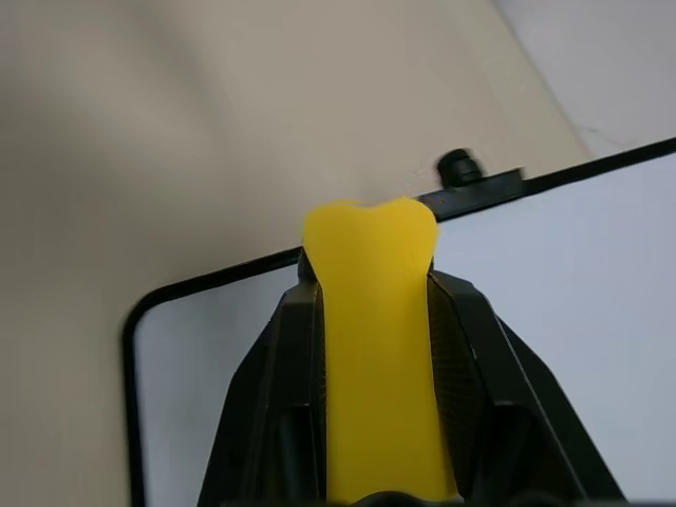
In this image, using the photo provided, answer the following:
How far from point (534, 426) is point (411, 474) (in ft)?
0.090

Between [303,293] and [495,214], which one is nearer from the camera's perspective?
[303,293]

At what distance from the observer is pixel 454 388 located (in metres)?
0.073

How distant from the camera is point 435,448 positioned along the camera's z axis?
3.05 inches

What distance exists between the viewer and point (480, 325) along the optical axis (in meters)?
0.073

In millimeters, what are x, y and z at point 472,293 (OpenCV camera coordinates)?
(28, 8, 83)

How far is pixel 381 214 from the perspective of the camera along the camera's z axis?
0.322ft

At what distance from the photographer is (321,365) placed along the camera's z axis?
7.6 cm

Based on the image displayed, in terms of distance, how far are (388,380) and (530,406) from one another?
29 millimetres

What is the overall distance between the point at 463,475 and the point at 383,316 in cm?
3.3

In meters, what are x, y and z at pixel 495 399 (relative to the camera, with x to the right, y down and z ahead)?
(0.024, 0.021, 0.061)

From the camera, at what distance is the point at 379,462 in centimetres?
7.7

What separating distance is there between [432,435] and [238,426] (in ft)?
0.126

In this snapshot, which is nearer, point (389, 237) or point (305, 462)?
point (305, 462)

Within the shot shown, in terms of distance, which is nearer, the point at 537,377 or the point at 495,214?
the point at 537,377

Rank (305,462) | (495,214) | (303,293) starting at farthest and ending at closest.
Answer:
1. (495,214)
2. (303,293)
3. (305,462)

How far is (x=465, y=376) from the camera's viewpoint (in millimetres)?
68

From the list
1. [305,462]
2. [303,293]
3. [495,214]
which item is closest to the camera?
[305,462]

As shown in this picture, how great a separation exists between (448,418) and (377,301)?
27 millimetres

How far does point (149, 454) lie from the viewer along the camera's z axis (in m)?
0.112

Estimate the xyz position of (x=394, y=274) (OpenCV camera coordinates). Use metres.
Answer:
(0.014, 0.005, 0.092)

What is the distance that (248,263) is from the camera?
5.16 inches

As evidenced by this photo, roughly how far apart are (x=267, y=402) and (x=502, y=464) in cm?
3.8
